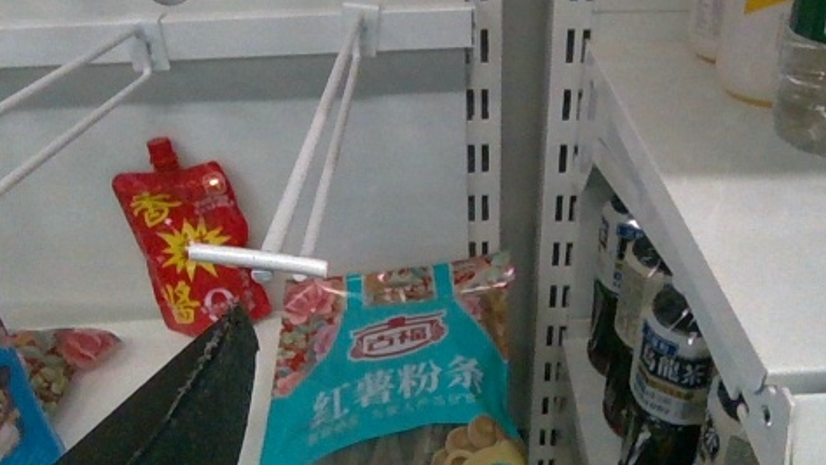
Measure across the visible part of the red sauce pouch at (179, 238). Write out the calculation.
Real size ≈ 8.6 cm
Opposite edges: (143, 253), (241, 215)
Apparent size = sqrt((241 - 143)^2 + (253 - 215)^2) = 105 px
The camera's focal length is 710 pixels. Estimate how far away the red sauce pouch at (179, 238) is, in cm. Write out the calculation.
Depth = focal length * real size / apparent size = 710 * 8.6 / 105 = 58.2 cm
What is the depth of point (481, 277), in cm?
61.2
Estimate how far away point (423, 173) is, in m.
0.592
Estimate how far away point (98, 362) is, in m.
0.575
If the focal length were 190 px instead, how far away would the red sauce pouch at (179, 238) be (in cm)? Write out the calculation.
Depth = focal length * real size / apparent size = 190 * 8.6 / 105 = 15.6 cm
